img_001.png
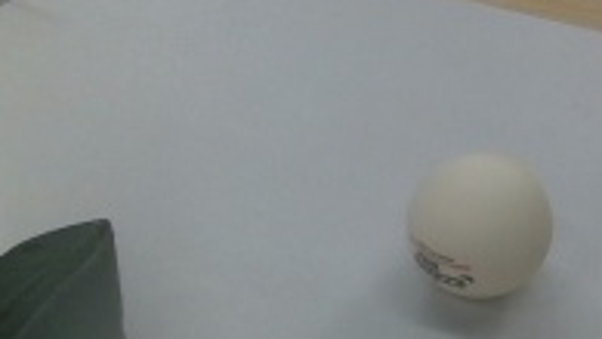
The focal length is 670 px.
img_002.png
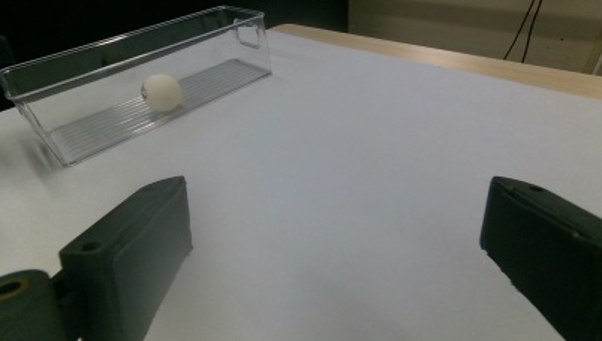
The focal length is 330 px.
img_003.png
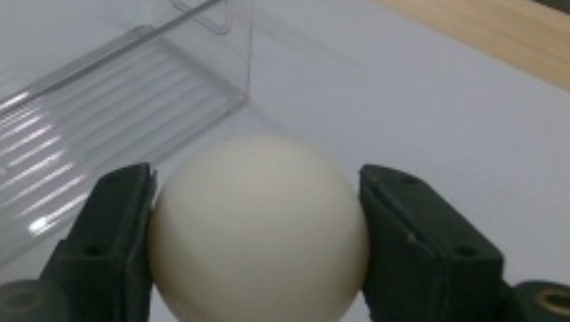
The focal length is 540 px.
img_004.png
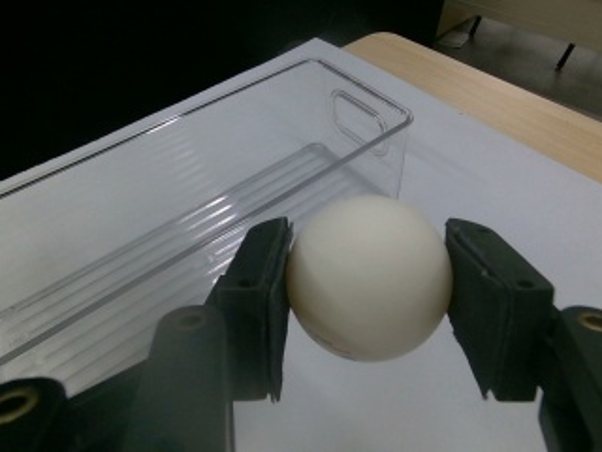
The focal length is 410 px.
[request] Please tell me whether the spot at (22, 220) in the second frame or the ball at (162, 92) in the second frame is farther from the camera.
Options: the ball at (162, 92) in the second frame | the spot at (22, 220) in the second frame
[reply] the ball at (162, 92) in the second frame
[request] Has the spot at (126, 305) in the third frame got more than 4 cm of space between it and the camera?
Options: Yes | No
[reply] Yes
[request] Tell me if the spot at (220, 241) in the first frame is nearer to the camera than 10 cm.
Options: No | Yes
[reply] No
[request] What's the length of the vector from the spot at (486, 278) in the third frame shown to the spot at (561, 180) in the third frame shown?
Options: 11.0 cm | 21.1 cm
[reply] 21.1 cm
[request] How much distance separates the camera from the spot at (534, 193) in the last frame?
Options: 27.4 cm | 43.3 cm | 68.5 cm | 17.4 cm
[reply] 27.4 cm
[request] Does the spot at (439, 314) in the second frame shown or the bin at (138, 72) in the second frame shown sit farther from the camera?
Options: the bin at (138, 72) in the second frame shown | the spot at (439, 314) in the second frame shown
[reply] the bin at (138, 72) in the second frame shown
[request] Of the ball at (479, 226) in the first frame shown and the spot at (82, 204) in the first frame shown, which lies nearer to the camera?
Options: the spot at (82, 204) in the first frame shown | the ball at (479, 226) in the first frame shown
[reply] the ball at (479, 226) in the first frame shown
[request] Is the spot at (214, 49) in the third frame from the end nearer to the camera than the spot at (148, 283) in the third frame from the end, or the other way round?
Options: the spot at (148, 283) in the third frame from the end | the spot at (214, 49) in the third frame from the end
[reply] the spot at (148, 283) in the third frame from the end
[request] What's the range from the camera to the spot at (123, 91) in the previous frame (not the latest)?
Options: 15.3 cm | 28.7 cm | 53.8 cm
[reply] 28.7 cm
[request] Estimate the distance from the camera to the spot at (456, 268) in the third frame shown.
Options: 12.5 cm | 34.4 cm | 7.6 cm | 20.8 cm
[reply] 7.6 cm
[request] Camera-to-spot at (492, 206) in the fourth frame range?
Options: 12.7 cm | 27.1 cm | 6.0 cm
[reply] 27.1 cm
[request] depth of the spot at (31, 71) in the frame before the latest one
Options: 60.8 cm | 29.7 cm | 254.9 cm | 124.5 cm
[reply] 29.7 cm
